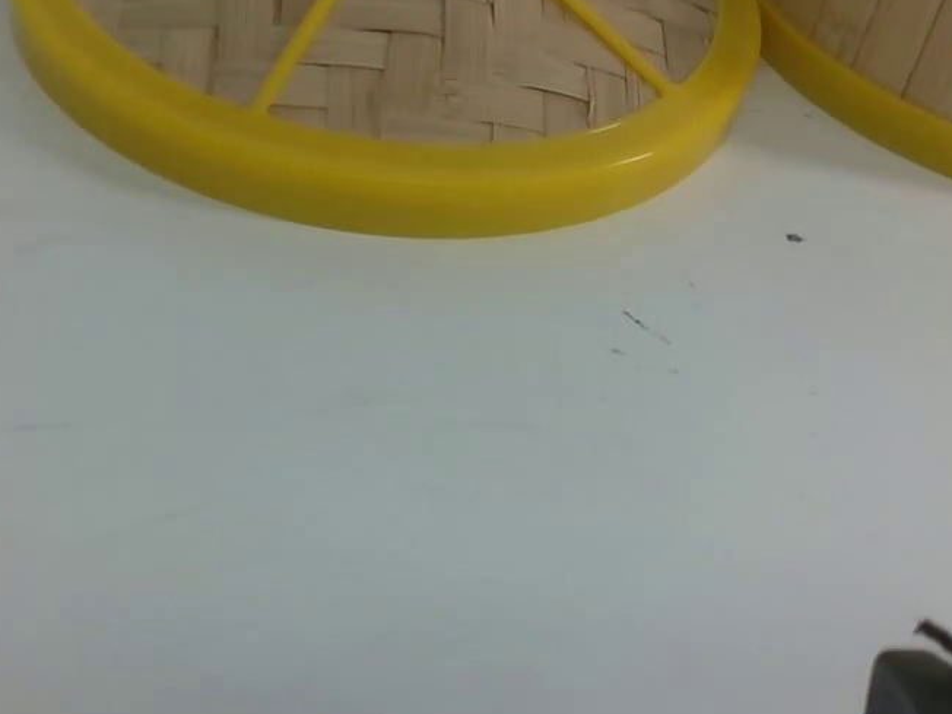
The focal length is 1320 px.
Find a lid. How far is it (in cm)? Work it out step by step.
Location: (390, 34)
Endpoints: (21, 54), (758, 54)
Size in the image = 758 - 21 = 737 px
Physical size ≈ 20.3 cm
Distance = focal length * physical size / size in the image = 1320 * 20.3 / 737 = 36.4 cm
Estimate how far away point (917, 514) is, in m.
0.277
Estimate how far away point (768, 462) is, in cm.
28.4
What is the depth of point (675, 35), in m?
0.365
